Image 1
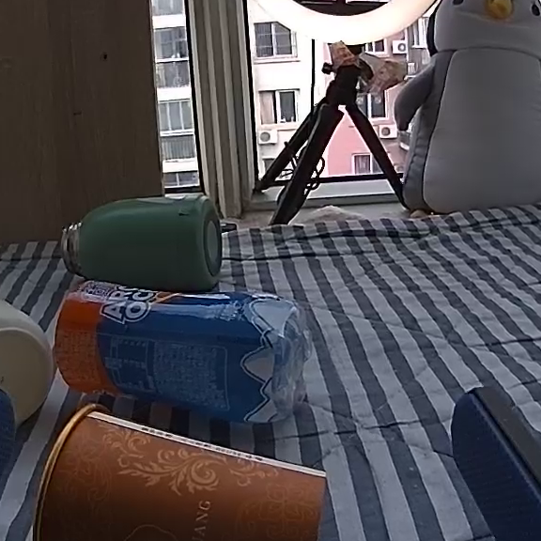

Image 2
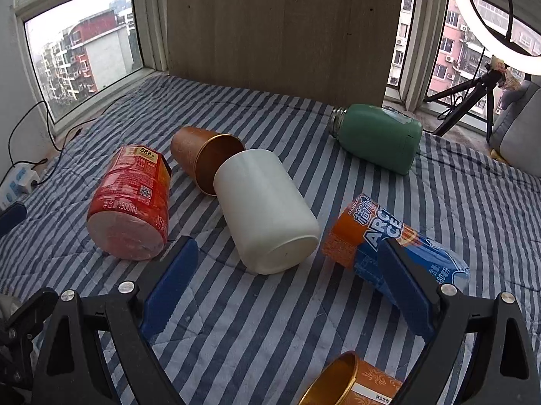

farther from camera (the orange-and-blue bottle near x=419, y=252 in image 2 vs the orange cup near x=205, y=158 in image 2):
The orange cup.
